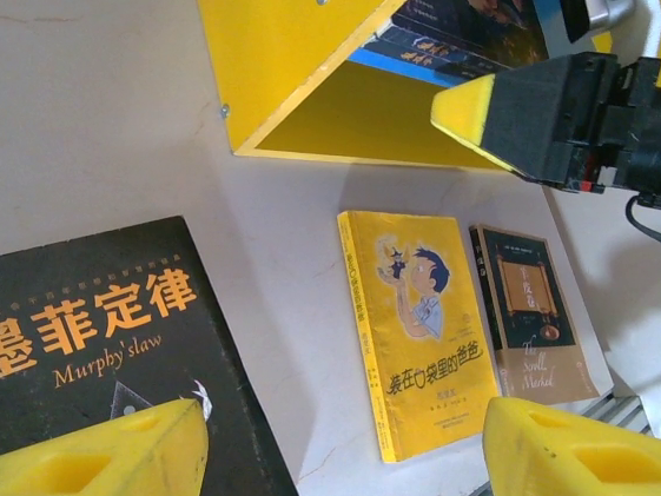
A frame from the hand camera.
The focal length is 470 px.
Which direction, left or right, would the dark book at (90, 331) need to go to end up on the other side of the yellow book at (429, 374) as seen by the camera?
Right.
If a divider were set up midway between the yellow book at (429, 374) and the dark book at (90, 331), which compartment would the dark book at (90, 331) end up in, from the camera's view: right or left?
Left.
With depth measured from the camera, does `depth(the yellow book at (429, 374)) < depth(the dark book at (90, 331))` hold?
No.
